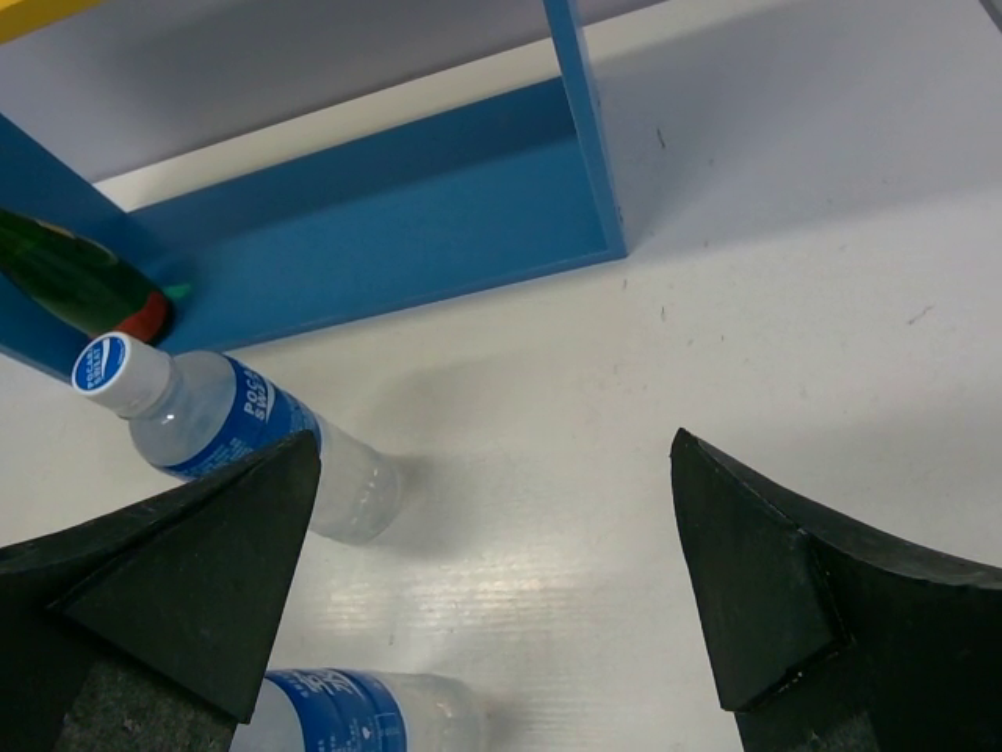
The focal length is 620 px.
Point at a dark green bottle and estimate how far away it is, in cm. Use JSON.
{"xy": [71, 274], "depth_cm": 45.6}
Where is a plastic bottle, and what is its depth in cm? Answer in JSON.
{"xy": [199, 411], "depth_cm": 26.6}
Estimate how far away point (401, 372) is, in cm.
45.4
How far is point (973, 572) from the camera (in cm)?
6.7
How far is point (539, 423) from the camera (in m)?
0.40
